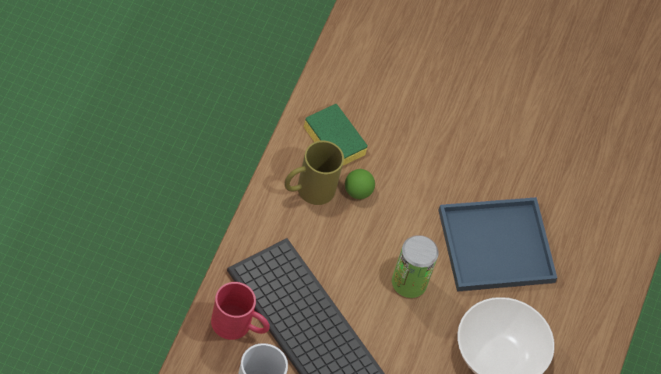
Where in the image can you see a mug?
(235, 312)

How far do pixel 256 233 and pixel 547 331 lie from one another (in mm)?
561

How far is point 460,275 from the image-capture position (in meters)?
3.948

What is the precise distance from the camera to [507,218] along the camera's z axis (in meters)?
4.029

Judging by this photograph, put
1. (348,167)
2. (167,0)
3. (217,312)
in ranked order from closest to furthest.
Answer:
(217,312), (348,167), (167,0)

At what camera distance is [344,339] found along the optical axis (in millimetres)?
3832

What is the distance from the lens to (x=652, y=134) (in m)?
4.182

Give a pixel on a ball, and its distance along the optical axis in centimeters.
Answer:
[359, 184], 396.5 centimeters

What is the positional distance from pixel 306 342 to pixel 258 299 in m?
0.120

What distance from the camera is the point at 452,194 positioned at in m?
4.044

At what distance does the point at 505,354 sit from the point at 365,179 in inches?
16.35

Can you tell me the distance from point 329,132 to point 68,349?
104.8 cm

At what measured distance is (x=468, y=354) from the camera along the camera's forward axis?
3847 mm

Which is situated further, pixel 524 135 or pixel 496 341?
pixel 524 135

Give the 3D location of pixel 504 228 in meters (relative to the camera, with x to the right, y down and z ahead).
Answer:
(0.326, 0.078, 4.016)

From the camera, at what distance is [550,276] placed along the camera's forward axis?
12.976 feet

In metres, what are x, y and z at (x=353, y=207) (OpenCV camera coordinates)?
(0.043, 0.038, 3.997)

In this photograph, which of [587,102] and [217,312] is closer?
[217,312]

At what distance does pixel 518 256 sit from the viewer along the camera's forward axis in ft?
13.082
